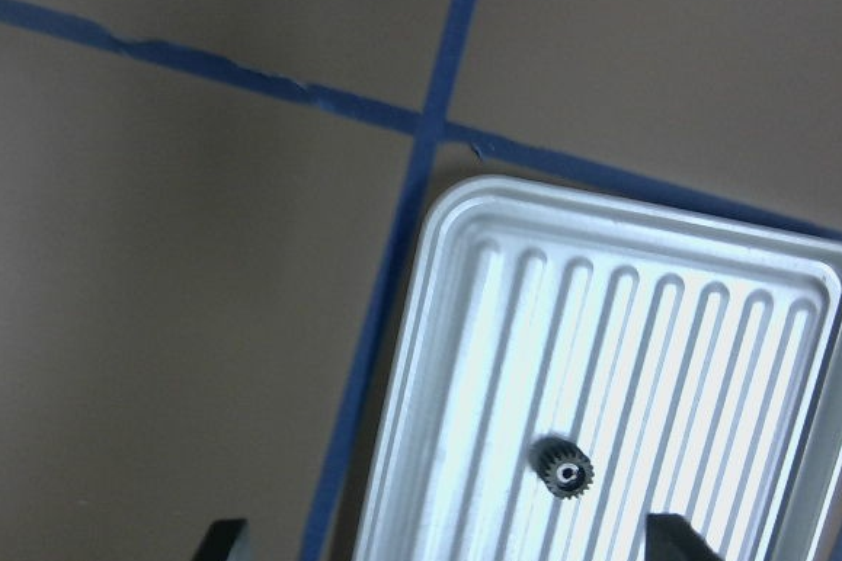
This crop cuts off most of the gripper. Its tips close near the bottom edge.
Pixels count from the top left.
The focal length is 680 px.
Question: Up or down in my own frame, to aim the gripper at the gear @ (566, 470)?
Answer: down

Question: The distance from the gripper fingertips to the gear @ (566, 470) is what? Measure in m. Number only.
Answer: 0.146

